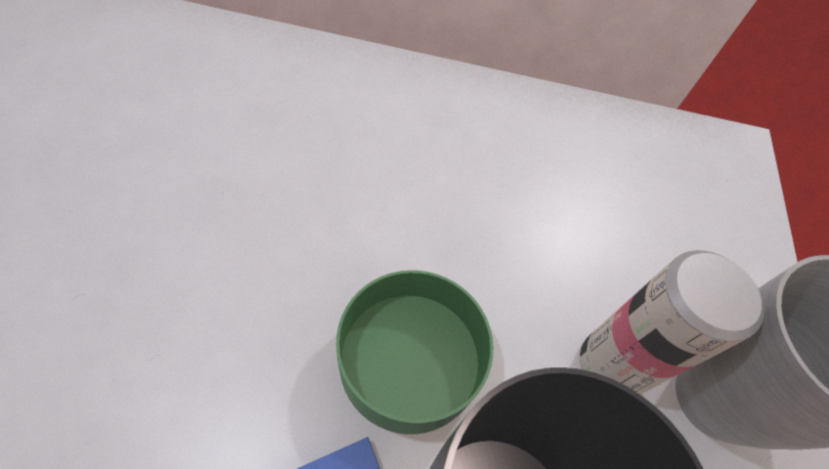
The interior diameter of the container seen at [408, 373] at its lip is 10 cm.
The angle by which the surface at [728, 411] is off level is 83 deg.
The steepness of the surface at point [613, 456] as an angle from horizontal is 89 deg.
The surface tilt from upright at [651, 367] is 0 deg.
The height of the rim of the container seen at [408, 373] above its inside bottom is 4 cm.
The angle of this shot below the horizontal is 59 deg.
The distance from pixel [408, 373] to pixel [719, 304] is 20 cm.
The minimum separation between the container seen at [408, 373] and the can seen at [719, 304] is 7 cm.
